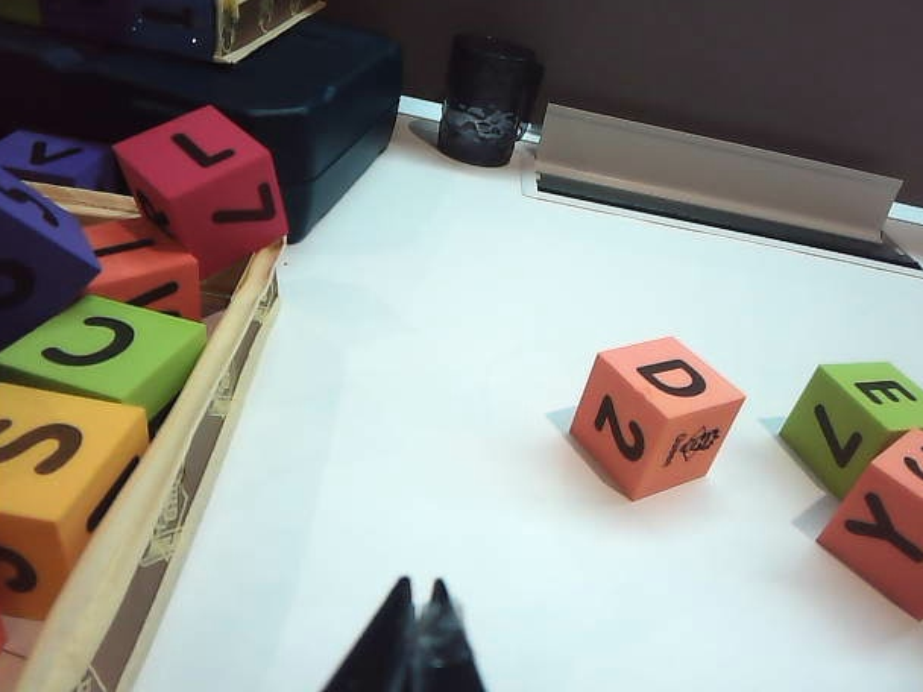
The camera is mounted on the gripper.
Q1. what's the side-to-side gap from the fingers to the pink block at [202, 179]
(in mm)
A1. left 118 millimetres

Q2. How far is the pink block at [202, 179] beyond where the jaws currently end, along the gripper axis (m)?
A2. 0.232 metres

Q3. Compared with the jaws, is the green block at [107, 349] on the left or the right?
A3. left

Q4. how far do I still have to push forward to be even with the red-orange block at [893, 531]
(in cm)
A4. 15.1 centimetres

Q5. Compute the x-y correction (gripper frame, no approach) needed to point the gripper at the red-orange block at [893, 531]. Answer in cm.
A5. right 17.9 centimetres, down 13.7 centimetres

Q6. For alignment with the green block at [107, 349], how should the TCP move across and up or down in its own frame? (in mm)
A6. left 130 millimetres, down 49 millimetres

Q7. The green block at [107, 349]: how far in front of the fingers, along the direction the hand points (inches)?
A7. 5.9 inches

